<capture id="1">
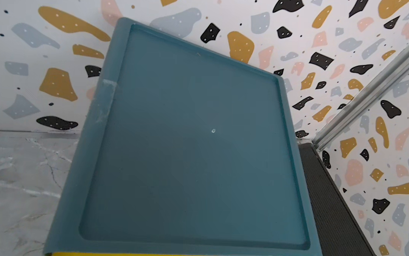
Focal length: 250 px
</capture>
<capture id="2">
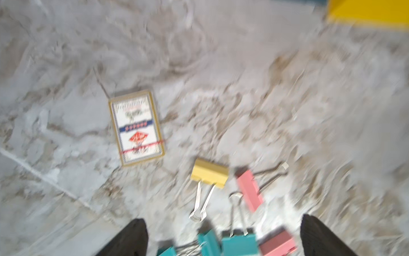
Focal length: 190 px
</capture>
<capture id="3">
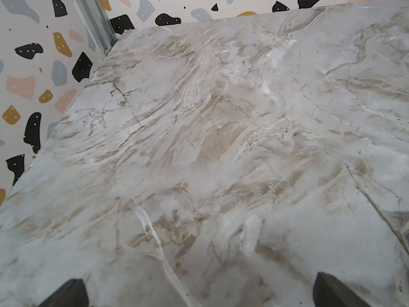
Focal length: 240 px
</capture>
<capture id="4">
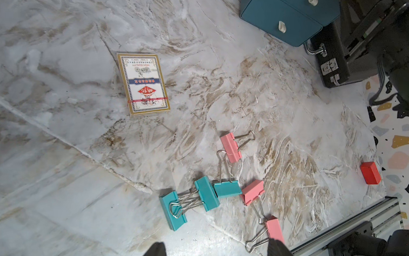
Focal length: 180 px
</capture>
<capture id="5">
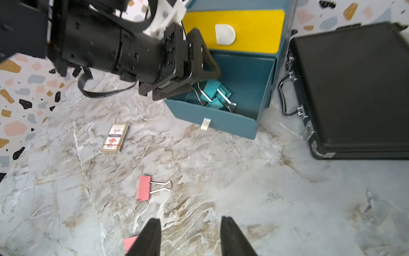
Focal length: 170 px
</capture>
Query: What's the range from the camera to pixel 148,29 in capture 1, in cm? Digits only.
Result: 27.1
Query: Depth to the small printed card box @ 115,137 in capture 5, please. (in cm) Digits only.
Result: 46.7
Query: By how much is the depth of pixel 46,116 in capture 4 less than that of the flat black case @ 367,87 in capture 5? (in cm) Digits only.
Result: 9.3
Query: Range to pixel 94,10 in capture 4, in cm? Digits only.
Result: 30.7
